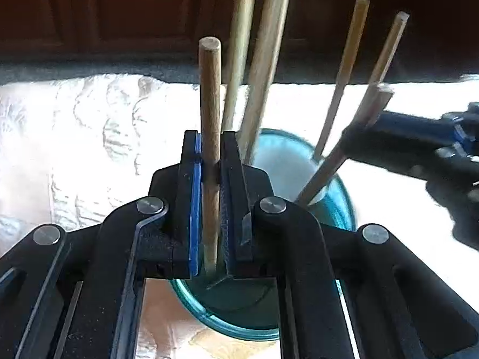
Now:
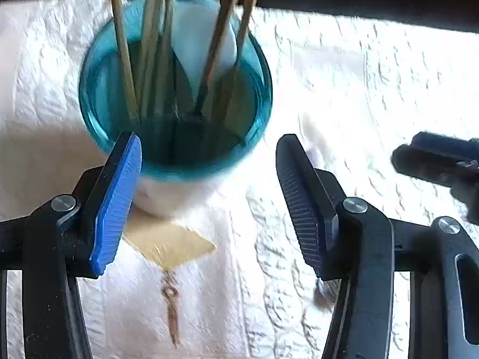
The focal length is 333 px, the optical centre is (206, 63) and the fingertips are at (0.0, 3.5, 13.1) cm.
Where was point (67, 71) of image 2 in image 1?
[109, 178]
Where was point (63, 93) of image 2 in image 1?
[108, 203]
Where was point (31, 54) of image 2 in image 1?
[63, 156]
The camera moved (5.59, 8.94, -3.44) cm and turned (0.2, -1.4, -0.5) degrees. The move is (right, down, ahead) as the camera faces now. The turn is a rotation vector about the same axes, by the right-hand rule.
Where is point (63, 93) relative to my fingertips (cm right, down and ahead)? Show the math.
Same point in image 1: (108, 203)
Lens distortion: too large to triangulate
Depth by eye ≈ 29.3 cm
Right of the camera ≈ -13.6 cm
Down from the camera ≈ 2.8 cm
From the fingertips = (right, down, depth) - fingertips = (-13.6, 2.8, 29.3) - (0.0, 3.5, 13.1) = (-13.6, -0.7, 16.2) cm
Between the fingers? no
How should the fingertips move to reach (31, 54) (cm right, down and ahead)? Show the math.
Same point in image 1: (63, 156)
Lens distortion: too large to triangulate
Depth by eye ≈ 29.8 cm
Right of the camera ≈ -17.5 cm
Down from the camera ≈ -0.9 cm
From the fingertips = (right, down, depth) - fingertips = (-17.5, -0.9, 29.8) - (0.0, 3.5, 13.1) = (-17.5, -4.4, 16.7) cm
Between the fingers? no
